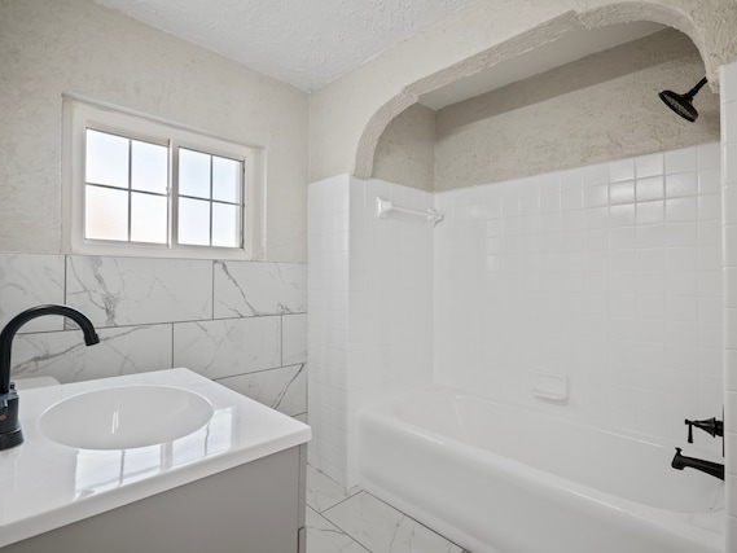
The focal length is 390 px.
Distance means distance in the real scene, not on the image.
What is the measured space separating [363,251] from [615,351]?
1.45 m

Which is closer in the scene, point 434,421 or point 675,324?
point 675,324

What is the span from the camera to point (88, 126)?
1721 millimetres

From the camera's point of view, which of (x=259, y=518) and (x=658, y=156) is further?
(x=658, y=156)

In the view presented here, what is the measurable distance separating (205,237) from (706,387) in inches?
101

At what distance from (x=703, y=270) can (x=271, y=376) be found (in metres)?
2.24

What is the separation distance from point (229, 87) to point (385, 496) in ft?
7.73

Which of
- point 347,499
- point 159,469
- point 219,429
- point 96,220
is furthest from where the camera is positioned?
point 347,499

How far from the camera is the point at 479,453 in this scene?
1.72 m

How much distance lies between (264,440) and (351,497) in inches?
60.0

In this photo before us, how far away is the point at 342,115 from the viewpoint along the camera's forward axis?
2.33 metres

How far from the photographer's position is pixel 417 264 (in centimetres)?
273

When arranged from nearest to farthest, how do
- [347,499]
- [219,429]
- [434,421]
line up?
[219,429]
[347,499]
[434,421]

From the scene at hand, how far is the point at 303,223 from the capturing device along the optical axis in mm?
2477

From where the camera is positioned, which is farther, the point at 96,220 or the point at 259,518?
the point at 96,220

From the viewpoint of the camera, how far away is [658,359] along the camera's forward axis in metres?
2.01

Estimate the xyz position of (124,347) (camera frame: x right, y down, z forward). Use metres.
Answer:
(-1.09, 0.32, 1.72)

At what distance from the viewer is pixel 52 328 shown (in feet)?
5.02

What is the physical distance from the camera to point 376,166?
2.51 m

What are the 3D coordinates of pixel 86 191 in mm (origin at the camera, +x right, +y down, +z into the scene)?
(-1265, -382, 1712)

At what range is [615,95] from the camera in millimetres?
2150

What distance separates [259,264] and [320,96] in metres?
1.14

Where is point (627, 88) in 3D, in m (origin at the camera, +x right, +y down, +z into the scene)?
(1.34, -0.98, 2.11)
